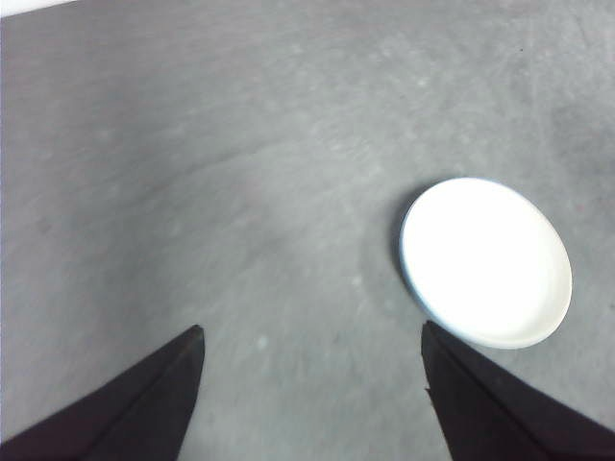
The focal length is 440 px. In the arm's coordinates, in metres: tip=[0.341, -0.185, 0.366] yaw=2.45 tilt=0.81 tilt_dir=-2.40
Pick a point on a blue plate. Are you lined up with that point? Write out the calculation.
Blue plate: at (405, 257)
Going straight down, the gripper lands at: (270, 409)
Error right in the picture ≈ 0.145 m
Error up in the picture ≈ 0.156 m
Picture right, in the arm's axes = (cos(yaw), sin(yaw)) = (cos(2.45), sin(2.45)) = (-0.770, 0.638)
Picture up, in the arm's axes = (-sin(yaw), cos(yaw)) = (-0.638, -0.770)
Move = error right · picture right + error up · picture up = 0.145 · (-0.770, 0.638) + 0.156 · (-0.638, -0.770) = (-0.211, -0.028) m
Target = tip + move = (0.341, -0.185) + (-0.211, -0.028) = (0.130, -0.213) m
Length of the move = √((-0.211)² + (-0.028)²) = 0.213 m
Lined up (within 0.02 m)? 0.213 ≥ 0.02, so no
